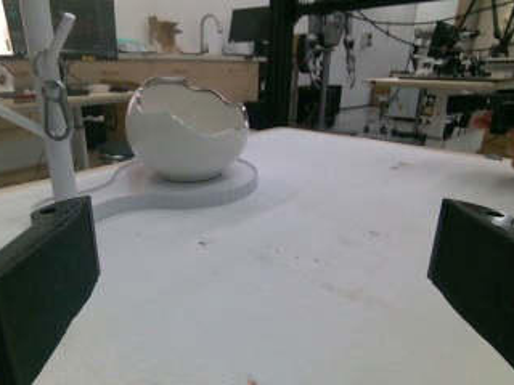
Could you tell me the width of the bowl located at 182,149 (metres)? 0.125
If I'm looking through this camera, how far away is the bowl located at 182,149 (metres)? 0.342
